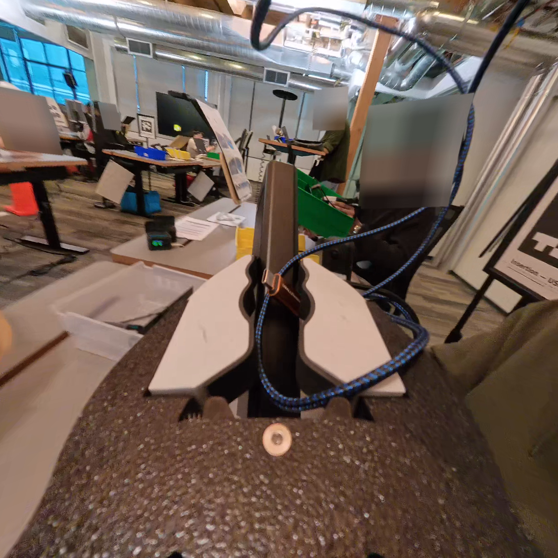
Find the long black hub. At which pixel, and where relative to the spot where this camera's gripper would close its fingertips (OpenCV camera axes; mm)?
(276, 217), offset (-1, -27, -1)

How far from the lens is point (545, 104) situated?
2.522 meters

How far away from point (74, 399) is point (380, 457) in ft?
1.625

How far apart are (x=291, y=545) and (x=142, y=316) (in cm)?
61.5

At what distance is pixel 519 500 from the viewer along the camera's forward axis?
263 millimetres

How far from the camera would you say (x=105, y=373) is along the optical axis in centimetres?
41.6

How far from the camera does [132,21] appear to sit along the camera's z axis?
184.96 inches

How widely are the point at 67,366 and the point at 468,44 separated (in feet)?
13.458

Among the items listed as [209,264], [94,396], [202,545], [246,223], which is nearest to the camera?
[202,545]

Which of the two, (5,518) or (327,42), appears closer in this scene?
(5,518)

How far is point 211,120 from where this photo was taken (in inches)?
42.39

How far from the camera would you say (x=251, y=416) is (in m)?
0.111

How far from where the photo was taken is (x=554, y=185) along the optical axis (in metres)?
0.564

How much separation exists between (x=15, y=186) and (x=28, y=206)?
0.656 feet

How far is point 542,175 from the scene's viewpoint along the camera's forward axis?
2519 mm

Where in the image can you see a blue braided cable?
(423, 338)

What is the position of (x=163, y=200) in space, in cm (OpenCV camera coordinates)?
(-201.6, -136.3, 407.5)

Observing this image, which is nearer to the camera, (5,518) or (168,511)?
(168,511)

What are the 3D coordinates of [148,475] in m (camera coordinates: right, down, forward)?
(-0.025, 0.037, 0.044)
